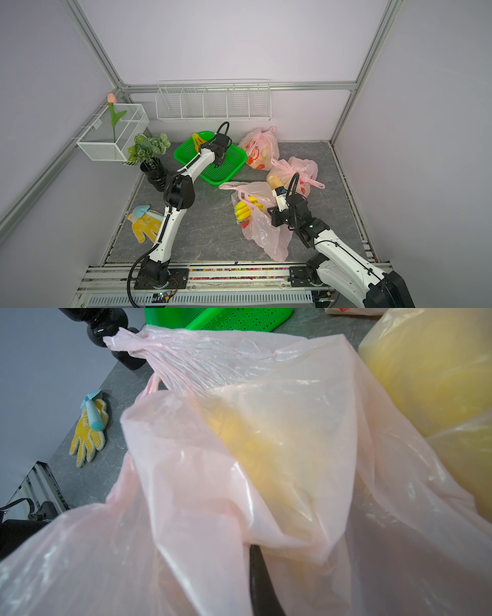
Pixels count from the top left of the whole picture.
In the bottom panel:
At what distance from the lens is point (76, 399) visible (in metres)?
0.52

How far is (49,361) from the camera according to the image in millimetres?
465

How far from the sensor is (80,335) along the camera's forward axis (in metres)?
0.49

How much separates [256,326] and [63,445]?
618mm

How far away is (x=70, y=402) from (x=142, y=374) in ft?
0.88

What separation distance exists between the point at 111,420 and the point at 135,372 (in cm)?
14.4

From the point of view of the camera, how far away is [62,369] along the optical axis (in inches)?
19.10

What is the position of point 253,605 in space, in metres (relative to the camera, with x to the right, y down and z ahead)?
(0.002, 0.053, 0.066)

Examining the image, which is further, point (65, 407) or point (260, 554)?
point (65, 407)

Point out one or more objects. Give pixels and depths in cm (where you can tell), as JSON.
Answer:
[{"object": "glove", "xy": [88, 433], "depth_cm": 43.1}, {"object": "pink bag", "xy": [213, 494]}]

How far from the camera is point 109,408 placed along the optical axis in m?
0.46

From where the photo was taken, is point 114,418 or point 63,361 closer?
point 114,418

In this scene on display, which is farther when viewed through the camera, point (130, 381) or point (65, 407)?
point (65, 407)

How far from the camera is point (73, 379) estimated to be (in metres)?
0.51

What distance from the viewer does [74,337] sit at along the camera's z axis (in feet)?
1.59

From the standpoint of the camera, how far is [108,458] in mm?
379

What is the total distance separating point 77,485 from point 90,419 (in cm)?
14.3

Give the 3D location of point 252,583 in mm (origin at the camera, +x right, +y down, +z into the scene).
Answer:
(2, 48, 71)
